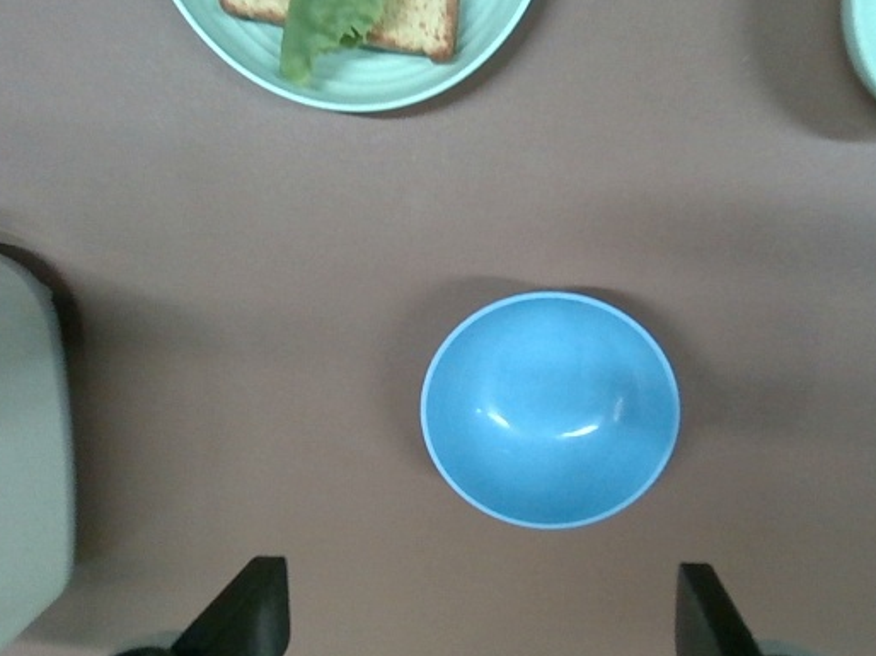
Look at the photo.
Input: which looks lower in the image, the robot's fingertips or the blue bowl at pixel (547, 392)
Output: the robot's fingertips
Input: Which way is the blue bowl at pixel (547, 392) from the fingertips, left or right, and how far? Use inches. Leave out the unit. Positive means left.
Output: -0.9
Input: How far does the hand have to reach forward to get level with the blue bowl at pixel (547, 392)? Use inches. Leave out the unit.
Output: 9.0
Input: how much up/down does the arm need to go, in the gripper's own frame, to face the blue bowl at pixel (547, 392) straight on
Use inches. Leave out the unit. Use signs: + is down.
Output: -0.6
